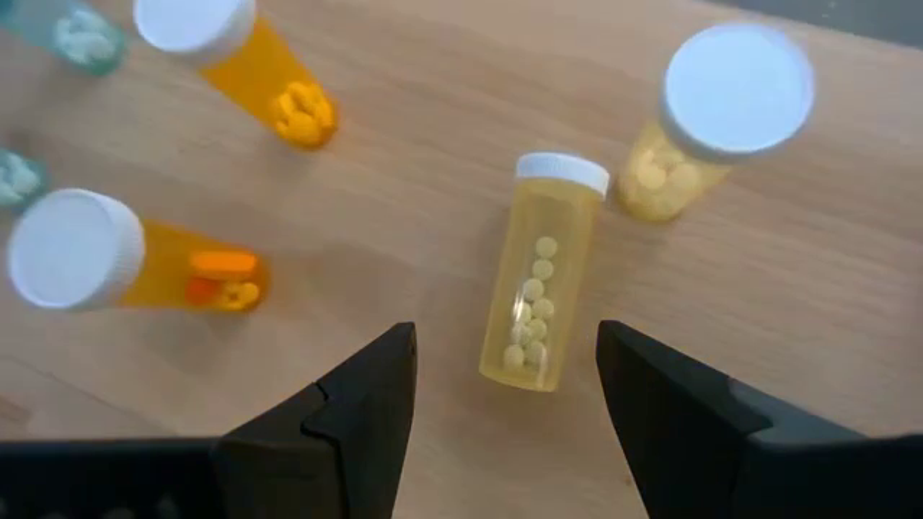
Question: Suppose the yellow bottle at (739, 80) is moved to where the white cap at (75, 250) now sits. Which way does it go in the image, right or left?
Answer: Left.

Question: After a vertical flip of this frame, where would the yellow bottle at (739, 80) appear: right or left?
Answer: Right.

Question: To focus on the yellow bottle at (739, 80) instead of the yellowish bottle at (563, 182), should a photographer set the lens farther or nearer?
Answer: Nearer.

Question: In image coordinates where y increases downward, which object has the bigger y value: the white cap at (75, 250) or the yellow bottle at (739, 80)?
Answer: The white cap.

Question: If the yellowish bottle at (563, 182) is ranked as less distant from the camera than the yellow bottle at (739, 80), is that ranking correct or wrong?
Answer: Wrong.

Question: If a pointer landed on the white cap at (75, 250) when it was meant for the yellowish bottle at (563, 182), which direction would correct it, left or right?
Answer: Right.

